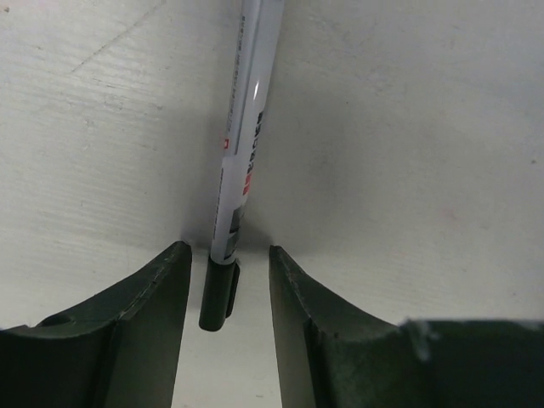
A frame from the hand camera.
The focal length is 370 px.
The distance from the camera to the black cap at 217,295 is 16 cm.
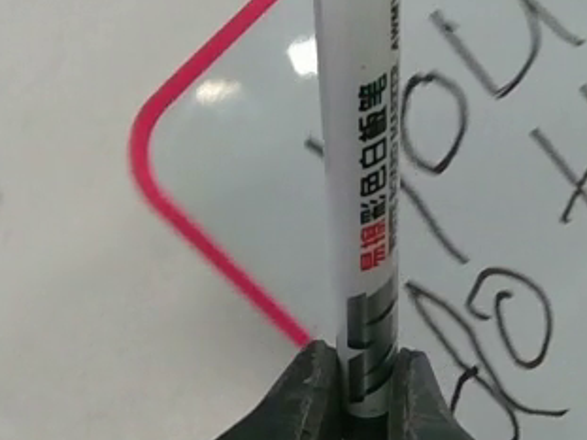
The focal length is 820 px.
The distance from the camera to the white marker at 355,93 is 10 cm.
